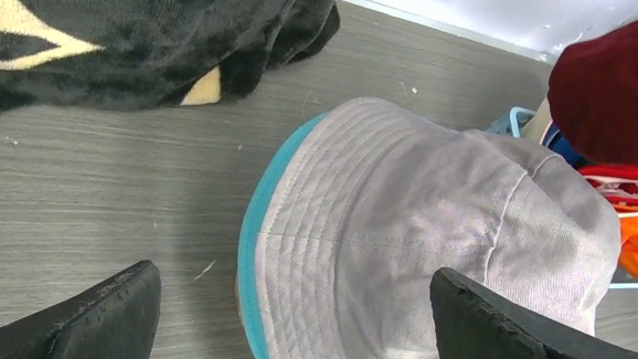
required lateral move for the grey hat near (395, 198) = right
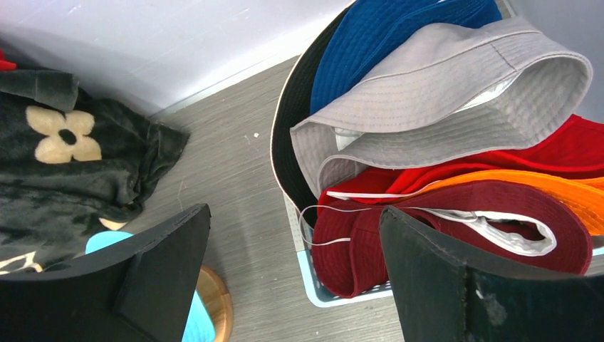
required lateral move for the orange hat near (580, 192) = right
